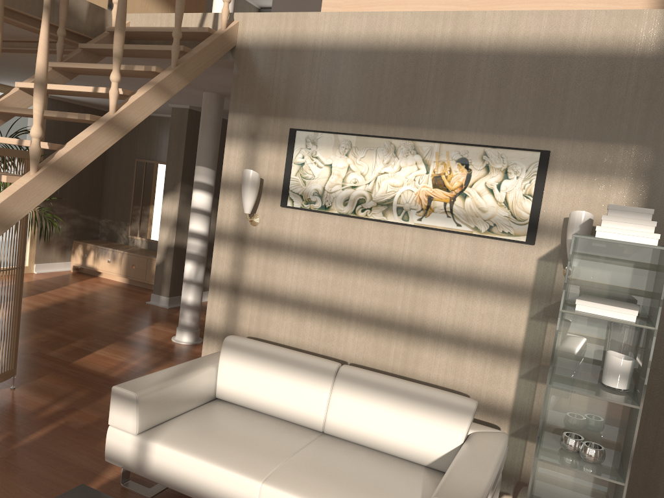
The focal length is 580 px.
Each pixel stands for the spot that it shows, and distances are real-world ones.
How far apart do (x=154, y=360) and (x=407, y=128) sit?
121 inches

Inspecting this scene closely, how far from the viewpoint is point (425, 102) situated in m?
3.22

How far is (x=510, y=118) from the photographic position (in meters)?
3.03

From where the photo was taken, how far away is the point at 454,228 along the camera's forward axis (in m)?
3.16

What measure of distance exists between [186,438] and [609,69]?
2.73m

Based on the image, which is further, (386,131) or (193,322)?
(193,322)

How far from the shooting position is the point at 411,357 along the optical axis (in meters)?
3.31

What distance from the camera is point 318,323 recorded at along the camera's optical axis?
3.55 metres

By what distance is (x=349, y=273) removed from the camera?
345 cm

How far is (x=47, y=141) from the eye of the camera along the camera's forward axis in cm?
774

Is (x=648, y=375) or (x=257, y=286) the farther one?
(x=257, y=286)

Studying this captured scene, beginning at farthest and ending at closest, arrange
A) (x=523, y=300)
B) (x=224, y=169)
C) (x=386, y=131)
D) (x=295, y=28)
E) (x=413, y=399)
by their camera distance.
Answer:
(x=224, y=169)
(x=295, y=28)
(x=386, y=131)
(x=523, y=300)
(x=413, y=399)

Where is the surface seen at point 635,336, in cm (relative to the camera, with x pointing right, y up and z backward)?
(127, -37, -240)

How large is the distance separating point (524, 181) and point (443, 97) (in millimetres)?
646

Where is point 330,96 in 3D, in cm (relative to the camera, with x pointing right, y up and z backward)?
(-1, 92, -346)

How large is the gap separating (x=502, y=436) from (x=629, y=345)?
0.77 metres

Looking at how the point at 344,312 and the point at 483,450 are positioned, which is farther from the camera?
the point at 344,312

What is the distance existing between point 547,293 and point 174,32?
249cm

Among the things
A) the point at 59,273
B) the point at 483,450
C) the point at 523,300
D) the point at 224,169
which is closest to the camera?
the point at 483,450

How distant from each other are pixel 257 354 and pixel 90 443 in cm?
115

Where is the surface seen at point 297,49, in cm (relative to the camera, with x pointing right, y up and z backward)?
(-21, 123, -354)

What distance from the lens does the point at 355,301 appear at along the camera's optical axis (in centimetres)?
344

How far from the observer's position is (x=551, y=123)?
9.67 feet
